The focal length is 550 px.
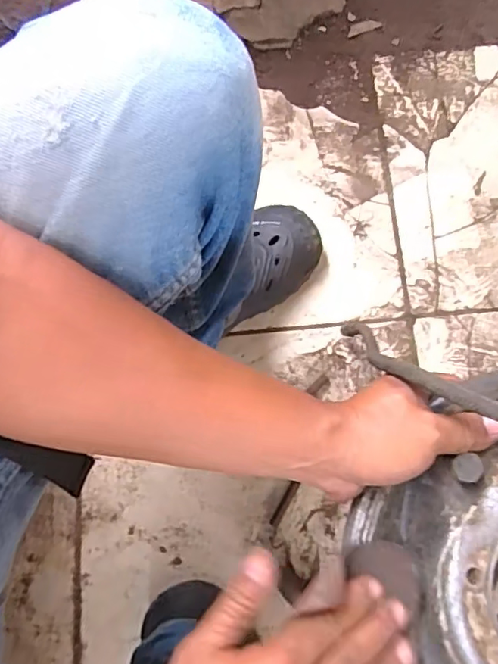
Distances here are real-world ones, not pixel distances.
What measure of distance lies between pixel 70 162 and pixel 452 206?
0.583 meters

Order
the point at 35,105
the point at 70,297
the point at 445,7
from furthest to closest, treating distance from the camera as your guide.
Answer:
the point at 445,7 > the point at 70,297 > the point at 35,105

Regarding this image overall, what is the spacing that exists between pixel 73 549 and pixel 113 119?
55.1 cm

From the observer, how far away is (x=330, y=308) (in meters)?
0.689

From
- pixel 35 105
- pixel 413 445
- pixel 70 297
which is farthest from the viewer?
pixel 413 445

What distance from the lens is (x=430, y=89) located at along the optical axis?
0.729 meters

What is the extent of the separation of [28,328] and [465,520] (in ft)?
0.937

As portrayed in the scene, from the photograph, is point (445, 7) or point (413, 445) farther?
point (445, 7)

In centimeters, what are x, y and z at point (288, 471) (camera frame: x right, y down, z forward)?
(2.6, 7.8, 33.7)

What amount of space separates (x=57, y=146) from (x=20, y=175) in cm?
2.4

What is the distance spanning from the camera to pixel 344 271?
0.695 m

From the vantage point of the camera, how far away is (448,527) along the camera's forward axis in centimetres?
36.4

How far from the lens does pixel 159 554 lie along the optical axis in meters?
0.660

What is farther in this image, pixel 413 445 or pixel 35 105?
pixel 413 445

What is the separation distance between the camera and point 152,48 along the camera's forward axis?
0.768 ft

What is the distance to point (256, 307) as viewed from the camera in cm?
67.2

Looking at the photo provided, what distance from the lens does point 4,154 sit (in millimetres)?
253

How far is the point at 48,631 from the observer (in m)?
0.655

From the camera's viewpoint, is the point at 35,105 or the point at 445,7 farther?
the point at 445,7

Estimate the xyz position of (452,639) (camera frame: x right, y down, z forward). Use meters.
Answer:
(0.127, 0.183, 0.354)

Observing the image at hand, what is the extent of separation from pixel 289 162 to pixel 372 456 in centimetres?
49.4

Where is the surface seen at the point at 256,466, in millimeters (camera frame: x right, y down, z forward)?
(7, 73, 328)

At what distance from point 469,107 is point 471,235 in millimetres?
198
